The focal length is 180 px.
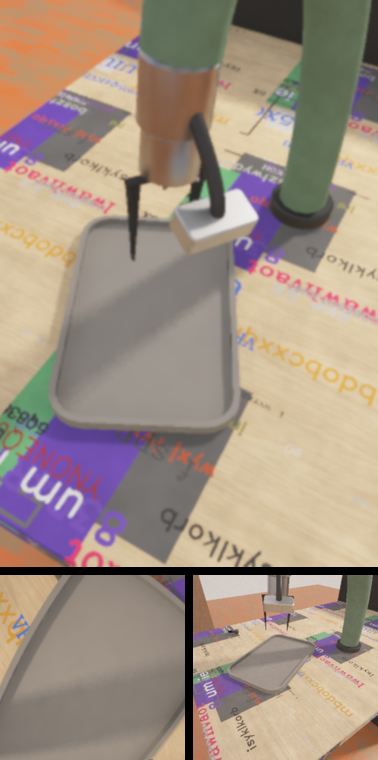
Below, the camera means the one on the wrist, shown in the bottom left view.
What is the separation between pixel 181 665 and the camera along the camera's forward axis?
20.0cm

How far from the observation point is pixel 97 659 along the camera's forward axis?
0.192 m

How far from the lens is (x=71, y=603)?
0.593ft

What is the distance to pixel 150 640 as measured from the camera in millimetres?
192

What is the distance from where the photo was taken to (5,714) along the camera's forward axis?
0.637 feet

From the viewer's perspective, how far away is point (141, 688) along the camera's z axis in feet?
0.658

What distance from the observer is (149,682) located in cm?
20.0
